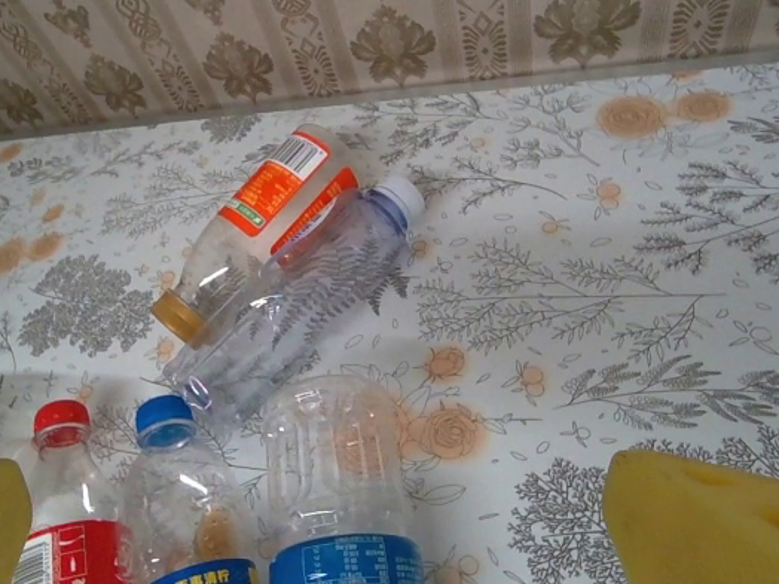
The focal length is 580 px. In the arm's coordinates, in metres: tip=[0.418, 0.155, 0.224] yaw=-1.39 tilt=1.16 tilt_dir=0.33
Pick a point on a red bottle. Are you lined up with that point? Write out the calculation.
Red bottle: pixel (64, 577)
Where the gripper would land if lowered vertically: below the picture
Gap right in the picture ≈ -0.168 m
Gap up in the picture ≈ 0.026 m
Picture right, in the arm's axes = (cos(yaw), sin(yaw)) = (cos(-1.39), sin(-1.39)) = (0.180, -0.984)
Picture up, in the arm's axes = (-sin(yaw), cos(yaw)) = (0.984, 0.180)
Move = gap right · picture right + gap up · picture up = -0.168 · (0.180, -0.984) + 0.026 · (0.984, 0.180) = (-0.005, 0.170) m
New position = tip + move = (0.418, 0.155) + (-0.005, 0.170) = (0.413, 0.325) m
Distance to move = √((-0.005)² + 0.170²) = 0.170 m
Lined up (within 0.02 m)? 0.170 ≥ 0.02, so no
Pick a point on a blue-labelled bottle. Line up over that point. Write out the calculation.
Blue-labelled bottle: pixel (188, 540)
Where the gripper would land if lowered vertically: below the picture
Gap right in the picture ≈ -0.126 m
Gap up in the picture ≈ 0.045 m
Picture right, in the arm's axes = (cos(yaw), sin(yaw)) = (cos(-1.39), sin(-1.39)) = (0.180, -0.984)
Picture up, in the arm's axes = (-sin(yaw), cos(yaw)) = (0.984, 0.180)
Move = gap right · picture right + gap up · picture up = -0.126 · (0.180, -0.984) + 0.045 · (0.984, 0.180) = (0.022, 0.132) m
New position = tip + move = (0.418, 0.155) + (0.022, 0.132) = (0.440, 0.287) m
Distance to move = √(0.022² + 0.132²) = 0.134 m
Already lined up (within 0.02 m)? 0.134 ≥ 0.02, so no
